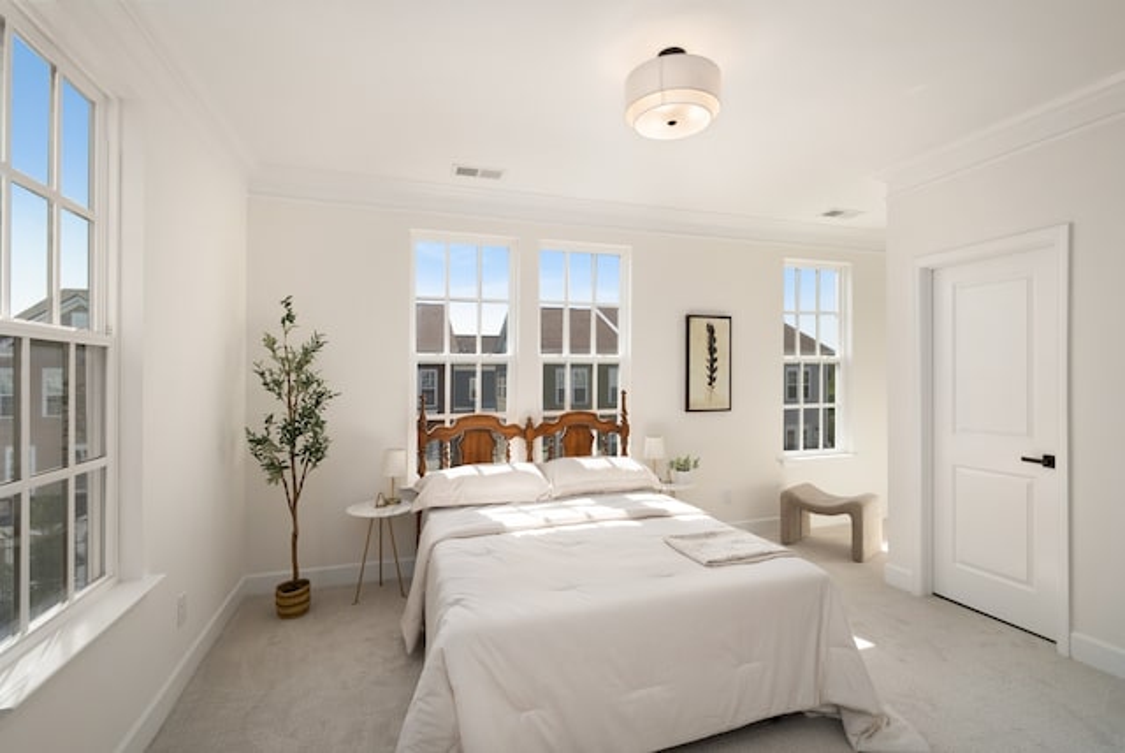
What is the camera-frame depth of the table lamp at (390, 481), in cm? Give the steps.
Opposite edges: (397, 447), (387, 505)
True span across the line of sight ≈ 39.3 cm
Apparent span = √((397 - 387)² + (505 - 447)²) = 59 px
Focal length ≈ 530 px
Depth = focal length · true span / apparent span = 530 · 39.3 / 59 = 353.0 cm
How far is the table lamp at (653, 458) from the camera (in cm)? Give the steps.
Opposite edges: (661, 436), (661, 480)
True span across the line of sight ≈ 35.3 cm
Apparent span = 480 - 436 = 44 px
Depth = focal length · true span / apparent span = 530 · 35.3 / 44 = 425.2 cm
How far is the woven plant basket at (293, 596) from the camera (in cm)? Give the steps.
Opposite edges: (292, 579), (292, 618)
True span across the line of sight ≈ 24.0 cm
Apparent span = 618 - 579 = 39 px
Depth = focal length · true span / apparent span = 530 · 24.0 / 39 = 326.2 cm
